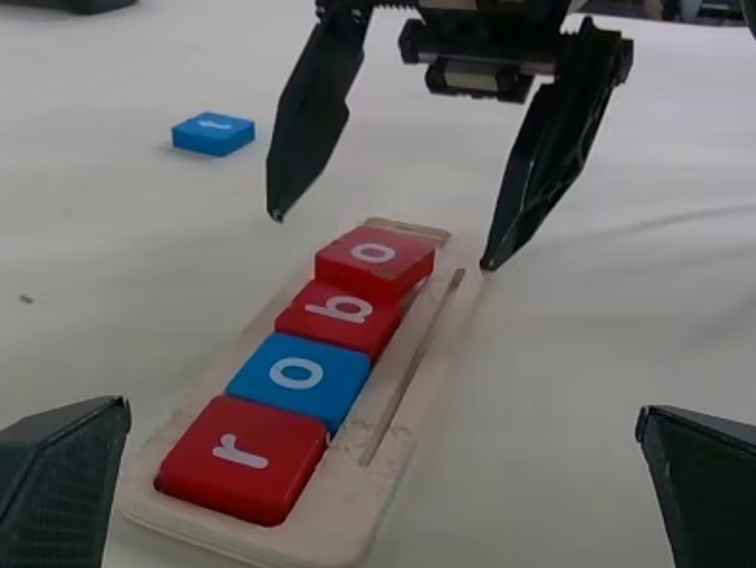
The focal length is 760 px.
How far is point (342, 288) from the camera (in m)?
0.246
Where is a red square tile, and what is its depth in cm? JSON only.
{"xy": [246, 459], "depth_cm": 18.2}
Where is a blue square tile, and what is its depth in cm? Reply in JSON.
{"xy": [302, 377], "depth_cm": 20.9}
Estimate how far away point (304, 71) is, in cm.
25.0
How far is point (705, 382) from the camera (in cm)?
23.9
